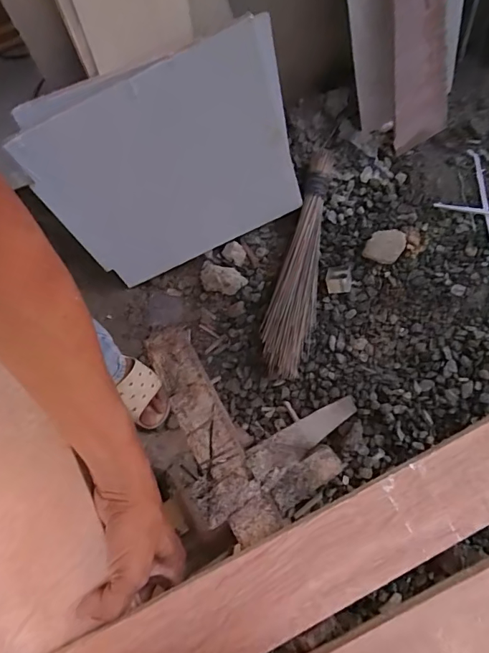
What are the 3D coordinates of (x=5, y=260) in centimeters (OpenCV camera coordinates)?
(-14.4, -4.0, 26.3)

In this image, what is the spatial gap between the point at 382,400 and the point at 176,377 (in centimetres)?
64.6

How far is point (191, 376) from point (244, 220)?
2.180ft

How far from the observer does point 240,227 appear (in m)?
1.03

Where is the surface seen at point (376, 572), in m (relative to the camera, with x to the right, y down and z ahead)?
(0.099, 0.184, 0.326)

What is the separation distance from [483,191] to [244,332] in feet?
2.01

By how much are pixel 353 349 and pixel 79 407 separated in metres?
0.76

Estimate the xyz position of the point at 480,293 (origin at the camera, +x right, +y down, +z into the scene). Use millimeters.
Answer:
(495, -70, 918)

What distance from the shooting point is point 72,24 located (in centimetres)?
71.1

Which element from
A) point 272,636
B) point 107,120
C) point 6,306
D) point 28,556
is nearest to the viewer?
point 6,306

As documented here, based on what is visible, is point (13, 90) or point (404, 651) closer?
point (404, 651)

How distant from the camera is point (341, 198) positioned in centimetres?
103.1

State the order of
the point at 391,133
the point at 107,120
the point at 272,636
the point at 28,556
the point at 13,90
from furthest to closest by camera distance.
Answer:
the point at 13,90 → the point at 391,133 → the point at 107,120 → the point at 28,556 → the point at 272,636

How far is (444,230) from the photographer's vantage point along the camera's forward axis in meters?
0.96

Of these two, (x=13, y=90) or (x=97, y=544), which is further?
(x=13, y=90)

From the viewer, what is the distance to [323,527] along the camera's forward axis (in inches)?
13.25

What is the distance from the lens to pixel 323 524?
0.34m

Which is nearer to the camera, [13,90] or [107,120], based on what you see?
[107,120]

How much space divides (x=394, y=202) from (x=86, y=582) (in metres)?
0.94

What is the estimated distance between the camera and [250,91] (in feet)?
2.59

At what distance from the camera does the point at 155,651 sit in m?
0.32

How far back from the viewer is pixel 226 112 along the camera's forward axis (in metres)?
0.84

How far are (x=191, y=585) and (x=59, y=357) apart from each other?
0.20m
